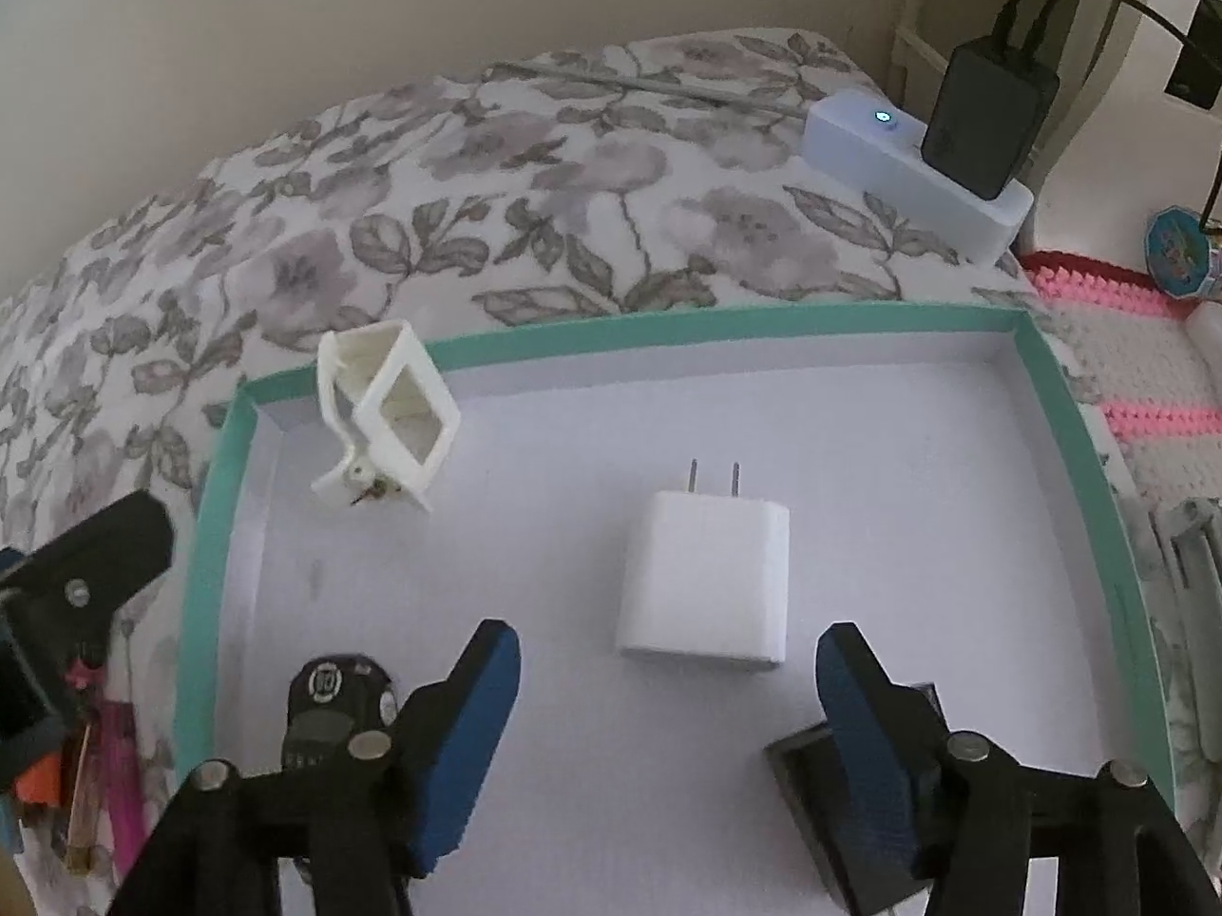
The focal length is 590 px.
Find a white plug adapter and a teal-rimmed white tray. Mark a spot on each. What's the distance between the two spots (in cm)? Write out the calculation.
White plug adapter: at (705, 582), depth ≈ 14.2 cm
Teal-rimmed white tray: at (748, 333), depth ≈ 18.7 cm
Difference across the image ≈ 7.5 cm
Depth difference = 18.7 − 14.2 = 4.5 cm
Total distance = √(difference across the image² + depth difference²) = √(7.5² + 4.5²) = 8.7 cm
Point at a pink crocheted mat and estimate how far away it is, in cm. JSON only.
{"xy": [1127, 340], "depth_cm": 23.2}
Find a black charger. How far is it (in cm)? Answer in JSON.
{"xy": [985, 117], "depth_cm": 18.0}
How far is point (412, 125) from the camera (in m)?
0.295
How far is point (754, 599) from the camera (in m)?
0.141
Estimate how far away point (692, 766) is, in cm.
14.8
